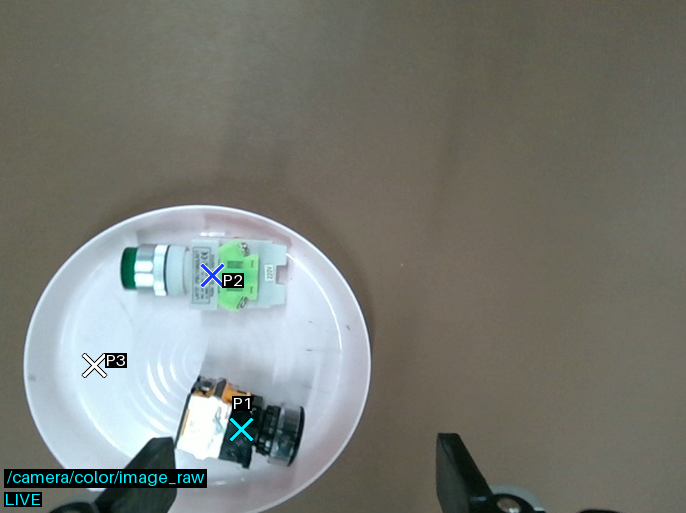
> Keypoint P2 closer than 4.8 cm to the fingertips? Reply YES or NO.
NO.
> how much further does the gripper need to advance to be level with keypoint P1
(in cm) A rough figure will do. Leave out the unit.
8
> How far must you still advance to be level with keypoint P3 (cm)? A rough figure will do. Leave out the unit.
9
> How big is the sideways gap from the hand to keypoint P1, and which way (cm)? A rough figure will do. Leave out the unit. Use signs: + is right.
-4
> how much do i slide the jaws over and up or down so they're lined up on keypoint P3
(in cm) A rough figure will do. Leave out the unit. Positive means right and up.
-13, +1
